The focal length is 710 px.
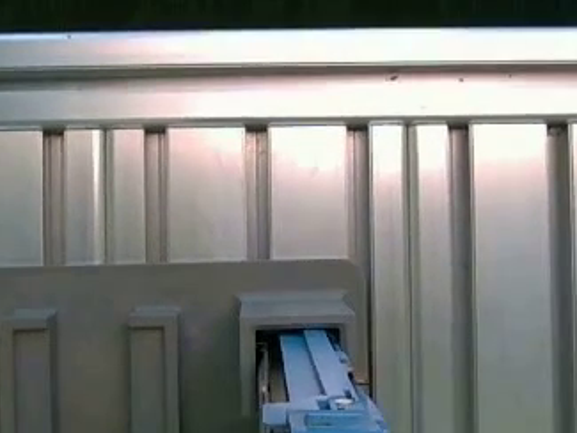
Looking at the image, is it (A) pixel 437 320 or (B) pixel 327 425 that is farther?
(A) pixel 437 320

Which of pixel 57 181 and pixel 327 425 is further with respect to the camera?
pixel 57 181

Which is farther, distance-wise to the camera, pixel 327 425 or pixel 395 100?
pixel 395 100

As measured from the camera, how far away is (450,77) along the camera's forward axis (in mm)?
279

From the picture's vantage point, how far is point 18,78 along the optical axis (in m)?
0.269

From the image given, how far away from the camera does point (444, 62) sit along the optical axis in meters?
0.277

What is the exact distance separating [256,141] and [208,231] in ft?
0.132

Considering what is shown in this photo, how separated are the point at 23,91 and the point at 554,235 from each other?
0.217m

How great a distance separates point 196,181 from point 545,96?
14.2 cm

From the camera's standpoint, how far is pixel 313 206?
27.6 centimetres

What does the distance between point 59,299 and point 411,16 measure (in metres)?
0.930

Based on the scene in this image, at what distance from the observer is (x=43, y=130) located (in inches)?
10.68

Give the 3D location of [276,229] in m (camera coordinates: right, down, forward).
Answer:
(-0.005, 0.005, 0.275)

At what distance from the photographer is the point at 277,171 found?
0.275 metres

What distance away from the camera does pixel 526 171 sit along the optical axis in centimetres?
28.1

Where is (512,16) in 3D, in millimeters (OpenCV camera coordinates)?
(349, -313, 1098)

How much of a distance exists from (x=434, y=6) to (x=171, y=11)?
40.5 cm

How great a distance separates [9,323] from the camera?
0.253 metres

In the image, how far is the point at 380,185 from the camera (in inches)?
10.95

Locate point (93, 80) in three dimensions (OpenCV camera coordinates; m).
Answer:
(-0.076, -0.053, 0.271)

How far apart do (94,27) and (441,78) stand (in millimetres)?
884
